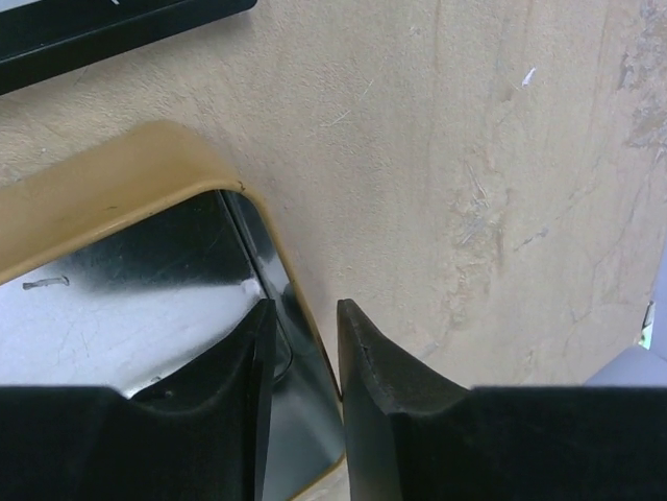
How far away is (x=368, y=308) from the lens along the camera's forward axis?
0.20m

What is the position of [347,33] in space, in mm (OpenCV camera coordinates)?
(4, -66, 138)

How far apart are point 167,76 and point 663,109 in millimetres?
260

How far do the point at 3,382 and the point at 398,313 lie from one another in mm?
154

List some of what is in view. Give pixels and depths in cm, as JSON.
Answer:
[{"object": "gold tin", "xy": [68, 214], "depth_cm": 8.9}]

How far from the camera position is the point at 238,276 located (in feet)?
0.45

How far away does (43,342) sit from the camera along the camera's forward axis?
0.402 ft

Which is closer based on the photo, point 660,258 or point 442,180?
point 442,180

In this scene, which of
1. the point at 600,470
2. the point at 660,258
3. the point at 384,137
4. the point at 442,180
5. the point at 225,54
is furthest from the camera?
the point at 660,258

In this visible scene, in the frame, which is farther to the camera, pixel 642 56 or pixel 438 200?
pixel 642 56

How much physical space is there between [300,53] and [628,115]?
0.19 meters

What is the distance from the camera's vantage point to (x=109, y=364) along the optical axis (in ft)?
0.44

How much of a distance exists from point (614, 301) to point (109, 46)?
14.12 inches

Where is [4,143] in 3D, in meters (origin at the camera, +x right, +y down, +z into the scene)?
(-0.079, -0.026, 0.104)

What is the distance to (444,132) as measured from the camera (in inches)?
6.97

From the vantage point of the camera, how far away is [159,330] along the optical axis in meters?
0.14

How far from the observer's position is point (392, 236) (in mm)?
188

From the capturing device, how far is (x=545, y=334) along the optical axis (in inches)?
12.01
